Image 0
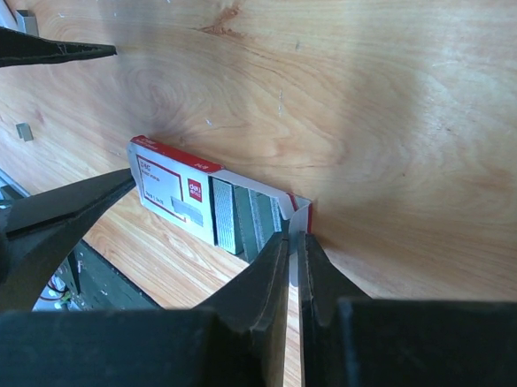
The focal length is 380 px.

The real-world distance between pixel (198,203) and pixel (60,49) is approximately 9.0 centimetres.
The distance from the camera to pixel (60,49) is 17.4 centimetres.
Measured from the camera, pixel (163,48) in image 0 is 17.9 centimetres away.
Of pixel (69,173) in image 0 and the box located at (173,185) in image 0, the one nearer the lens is the box located at (173,185) in image 0.
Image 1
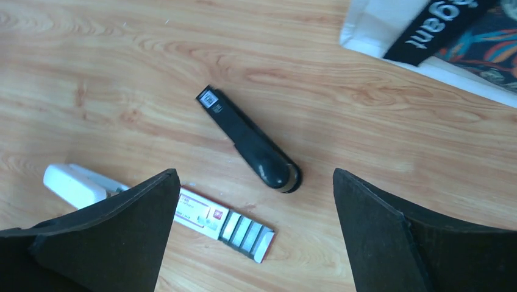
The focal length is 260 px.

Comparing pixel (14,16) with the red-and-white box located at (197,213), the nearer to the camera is the red-and-white box located at (197,213).
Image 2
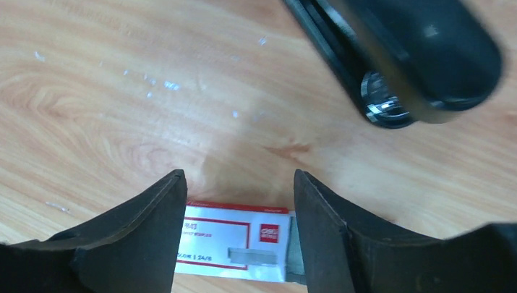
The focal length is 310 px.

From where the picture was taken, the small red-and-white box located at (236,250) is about 16.6 centimetres away.
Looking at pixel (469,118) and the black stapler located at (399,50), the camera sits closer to the black stapler located at (399,50).
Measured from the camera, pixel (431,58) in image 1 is 25.0 centimetres away.
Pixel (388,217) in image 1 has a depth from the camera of 8.6 centimetres.
